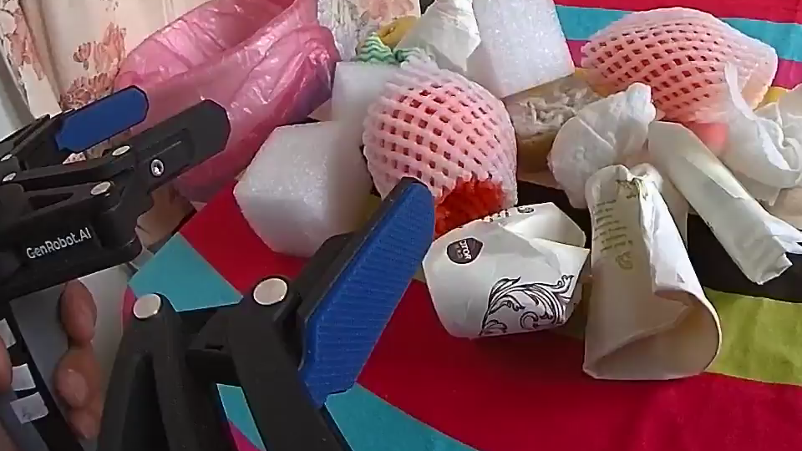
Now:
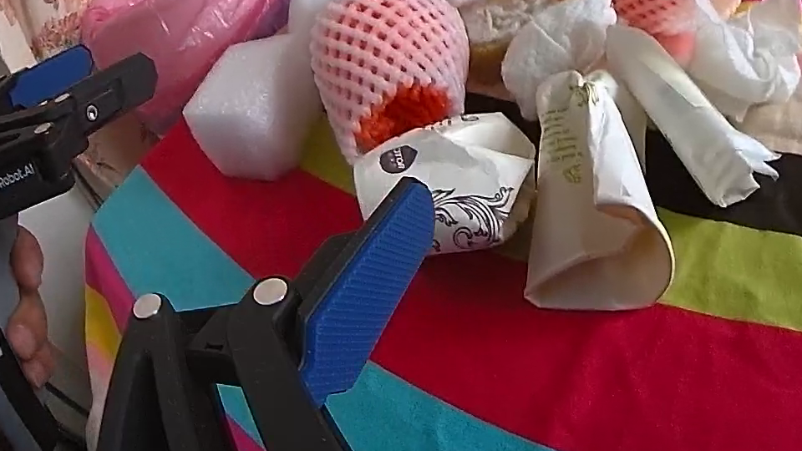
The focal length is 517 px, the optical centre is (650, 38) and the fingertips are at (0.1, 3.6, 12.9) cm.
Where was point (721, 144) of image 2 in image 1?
[759, 231]
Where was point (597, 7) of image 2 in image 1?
[638, 104]
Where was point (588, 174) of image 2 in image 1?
[641, 263]
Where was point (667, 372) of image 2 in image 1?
[715, 431]
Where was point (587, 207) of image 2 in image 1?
[643, 292]
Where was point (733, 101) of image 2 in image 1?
[766, 188]
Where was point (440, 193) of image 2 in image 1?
[507, 281]
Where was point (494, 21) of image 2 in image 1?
[537, 113]
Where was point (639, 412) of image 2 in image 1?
out of view
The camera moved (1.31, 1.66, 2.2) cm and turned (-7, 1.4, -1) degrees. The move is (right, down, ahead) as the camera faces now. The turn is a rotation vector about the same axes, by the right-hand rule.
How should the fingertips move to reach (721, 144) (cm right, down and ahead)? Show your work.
In image 1: (759, 231)
Lens distortion: too large to triangulate
Depth by eye ≈ 19.3 cm
Right of the camera = (x − centre x) × depth / focal length = (721 − 650) × 19.3 / 517 = 2.7 cm
Down from the camera = (y − centre y) × depth / focal length = (144 − 38) × 19.3 / 517 = 4.0 cm
From the fingertips = (right, down, depth) − fingertips = (2.7, 4.0, 19.3) − (0.1, 3.6, 12.9) = (2.6, 0.4, 6.4) cm
Between the fingers? no
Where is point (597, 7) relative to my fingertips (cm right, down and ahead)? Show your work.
In image 1: (638, 104)
Lens distortion: small
Corrected for the turn = (638, 104) rotated by (7, -1.4, 1) degrees = (625, 40)
Disparity in y = 40 − 7 = 33 px
Pixels from centre = 40 − 38 = 2 px
Depth = (focal length × move down − pixels from centre × move ahead) / disparity = (517 × 1.66 − 2 × 2.2) / 33 = (858.22 − 4.4) / 33 = 853.82 / 33 = 25.9 cm
Right of the camera = (x − centre x) × depth / focal length = (597 − 650) × 25.9 / 517 = -2.7 cm
Down from the camera = (y − centre y) × depth / focal length = (7 − 38) × 25.9 / 517 = -1.6 cm
From the fingertips = (right, down, depth) − fingertips = (-2.7, -1.6, 25.9) − (0.1, 3.6, 12.9) = (-2.8, -5.2, 13.0) cm
Between the fingers? no
